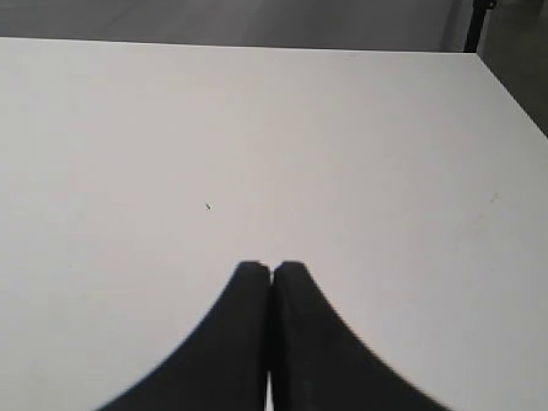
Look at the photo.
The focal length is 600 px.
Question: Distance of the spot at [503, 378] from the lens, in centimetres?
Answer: 33.6 cm

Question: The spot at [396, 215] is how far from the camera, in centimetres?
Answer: 43.9 cm

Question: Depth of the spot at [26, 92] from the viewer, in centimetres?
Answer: 53.3 cm

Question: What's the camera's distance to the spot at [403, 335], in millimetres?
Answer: 353 mm

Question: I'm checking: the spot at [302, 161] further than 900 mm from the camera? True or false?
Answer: False

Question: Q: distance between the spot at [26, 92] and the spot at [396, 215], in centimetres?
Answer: 34.0 cm

